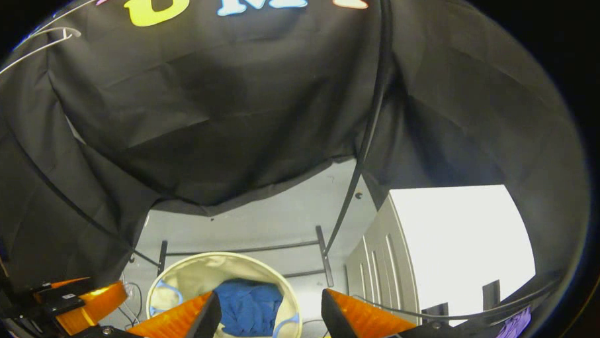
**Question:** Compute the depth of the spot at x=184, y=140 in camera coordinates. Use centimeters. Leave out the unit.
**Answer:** 97.4

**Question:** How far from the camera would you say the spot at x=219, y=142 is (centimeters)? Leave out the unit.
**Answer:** 106.2

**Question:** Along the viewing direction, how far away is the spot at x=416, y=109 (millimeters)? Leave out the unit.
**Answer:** 1016

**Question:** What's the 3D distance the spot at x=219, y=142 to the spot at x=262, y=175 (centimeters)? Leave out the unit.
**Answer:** 39.7

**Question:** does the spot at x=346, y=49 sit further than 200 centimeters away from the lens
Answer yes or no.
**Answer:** no

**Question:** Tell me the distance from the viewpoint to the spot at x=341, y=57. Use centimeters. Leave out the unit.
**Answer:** 94.6

